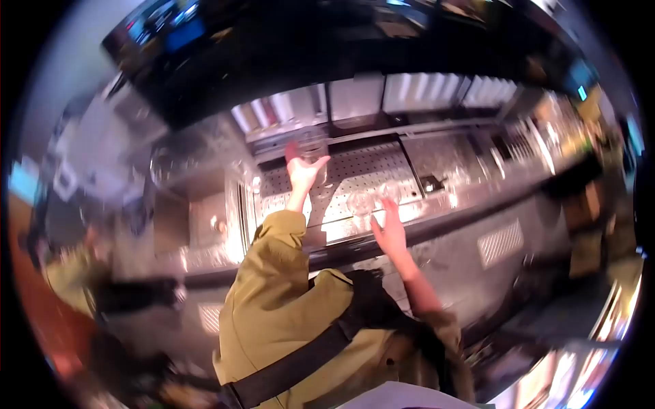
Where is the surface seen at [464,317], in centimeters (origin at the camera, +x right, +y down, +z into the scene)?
(98.9, 82.9, 115.5)

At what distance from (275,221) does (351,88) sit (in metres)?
0.502

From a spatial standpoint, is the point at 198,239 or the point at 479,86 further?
the point at 198,239

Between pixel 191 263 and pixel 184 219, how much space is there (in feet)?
1.540

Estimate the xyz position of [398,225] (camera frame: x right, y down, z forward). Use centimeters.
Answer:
(17.1, 5.1, 50.8)

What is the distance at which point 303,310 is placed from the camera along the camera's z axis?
0.679ft

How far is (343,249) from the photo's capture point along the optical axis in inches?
55.82

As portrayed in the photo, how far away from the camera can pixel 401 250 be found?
0.473m

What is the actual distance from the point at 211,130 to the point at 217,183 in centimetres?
38.2

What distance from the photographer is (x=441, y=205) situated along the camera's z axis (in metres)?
0.664

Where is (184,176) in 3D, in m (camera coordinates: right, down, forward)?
(-0.659, -0.132, 0.779)

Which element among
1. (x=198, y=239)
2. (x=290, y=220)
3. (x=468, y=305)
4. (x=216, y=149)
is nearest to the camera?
(x=290, y=220)

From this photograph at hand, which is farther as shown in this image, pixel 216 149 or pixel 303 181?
pixel 216 149

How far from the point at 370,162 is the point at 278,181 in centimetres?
33.1

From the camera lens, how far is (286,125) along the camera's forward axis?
628 mm

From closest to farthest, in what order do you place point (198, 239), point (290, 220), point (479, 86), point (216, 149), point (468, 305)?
point (290, 220) → point (479, 86) → point (216, 149) → point (198, 239) → point (468, 305)

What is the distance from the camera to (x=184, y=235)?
92.6 cm

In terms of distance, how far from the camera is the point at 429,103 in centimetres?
59.8

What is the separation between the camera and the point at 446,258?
1302mm

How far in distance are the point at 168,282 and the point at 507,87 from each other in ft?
7.512

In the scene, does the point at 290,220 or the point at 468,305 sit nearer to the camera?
the point at 290,220

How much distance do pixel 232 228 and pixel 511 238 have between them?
6.446 ft

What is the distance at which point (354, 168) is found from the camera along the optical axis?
2.366 ft
